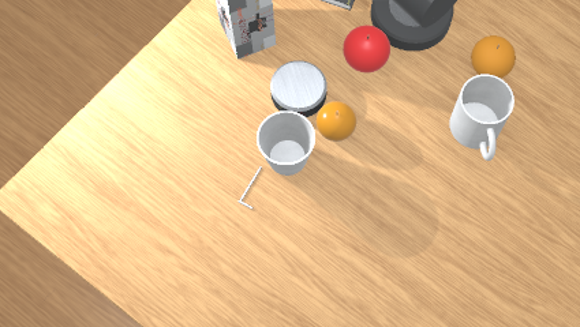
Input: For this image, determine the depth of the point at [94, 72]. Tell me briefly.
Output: Roughly 2.24 m from the viewpoint.
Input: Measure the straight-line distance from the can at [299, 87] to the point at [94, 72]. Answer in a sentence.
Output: My estimate is 1.10 m.
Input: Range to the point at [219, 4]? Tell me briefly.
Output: Somewhere near 1.27 m.
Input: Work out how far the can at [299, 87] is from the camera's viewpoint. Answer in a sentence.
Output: The depth is 1.28 m.
